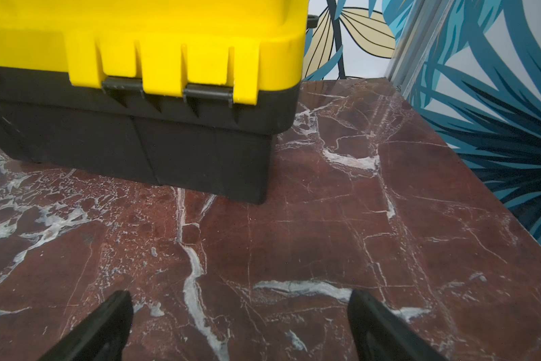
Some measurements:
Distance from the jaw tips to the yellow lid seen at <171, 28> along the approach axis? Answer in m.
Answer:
0.080
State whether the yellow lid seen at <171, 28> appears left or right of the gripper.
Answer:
left
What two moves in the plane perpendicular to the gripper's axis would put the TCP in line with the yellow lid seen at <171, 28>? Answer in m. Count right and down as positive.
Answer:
(-0.038, -0.097)
